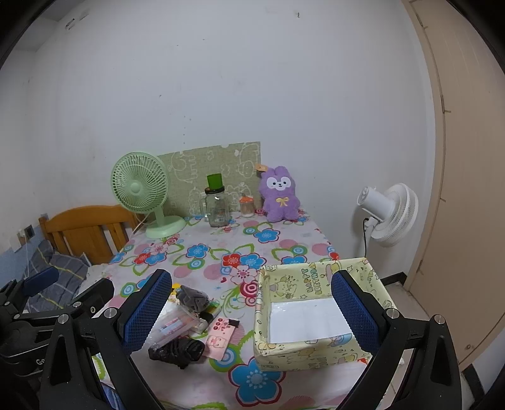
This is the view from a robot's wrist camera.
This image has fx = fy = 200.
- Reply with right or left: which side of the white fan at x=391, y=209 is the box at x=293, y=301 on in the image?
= left
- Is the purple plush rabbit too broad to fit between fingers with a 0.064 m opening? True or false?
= True
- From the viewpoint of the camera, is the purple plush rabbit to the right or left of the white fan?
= left
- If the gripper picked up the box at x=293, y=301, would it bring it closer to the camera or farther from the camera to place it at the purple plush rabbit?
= farther
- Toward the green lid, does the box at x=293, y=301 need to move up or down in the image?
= up
